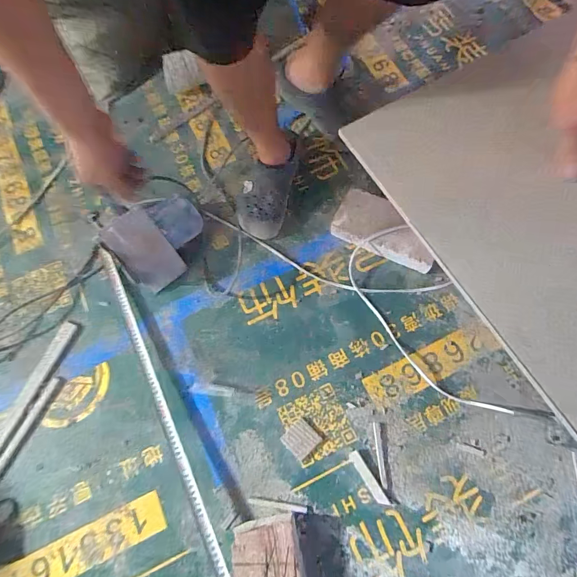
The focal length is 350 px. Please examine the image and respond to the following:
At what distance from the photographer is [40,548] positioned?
631mm

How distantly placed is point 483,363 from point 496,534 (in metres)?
0.29

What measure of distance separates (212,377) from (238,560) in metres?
0.30

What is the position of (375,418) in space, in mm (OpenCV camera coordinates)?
(165, 245, 668)

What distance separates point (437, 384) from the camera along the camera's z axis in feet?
2.23

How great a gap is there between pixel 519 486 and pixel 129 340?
0.78m

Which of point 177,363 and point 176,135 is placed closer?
point 177,363

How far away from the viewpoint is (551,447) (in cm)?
62.5

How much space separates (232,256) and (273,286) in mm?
114

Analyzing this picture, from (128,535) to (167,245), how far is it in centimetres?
53.4

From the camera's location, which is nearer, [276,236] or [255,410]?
[255,410]

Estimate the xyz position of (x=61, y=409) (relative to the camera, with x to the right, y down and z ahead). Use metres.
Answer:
(-0.445, 0.236, 0.703)

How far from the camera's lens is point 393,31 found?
947mm

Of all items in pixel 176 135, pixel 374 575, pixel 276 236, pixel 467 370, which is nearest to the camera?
pixel 374 575

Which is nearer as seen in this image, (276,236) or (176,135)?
(276,236)

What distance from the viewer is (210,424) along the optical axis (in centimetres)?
67.5

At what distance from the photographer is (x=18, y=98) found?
0.93 metres

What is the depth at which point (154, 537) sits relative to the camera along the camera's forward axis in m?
0.62

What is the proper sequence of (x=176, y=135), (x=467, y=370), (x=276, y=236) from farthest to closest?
(x=176, y=135), (x=276, y=236), (x=467, y=370)

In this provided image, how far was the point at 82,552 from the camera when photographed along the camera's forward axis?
0.62m

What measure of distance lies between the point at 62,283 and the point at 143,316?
21.4 centimetres

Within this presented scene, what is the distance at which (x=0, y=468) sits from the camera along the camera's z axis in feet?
2.19

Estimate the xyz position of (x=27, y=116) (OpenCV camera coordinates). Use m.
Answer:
(-0.681, -0.450, 0.931)
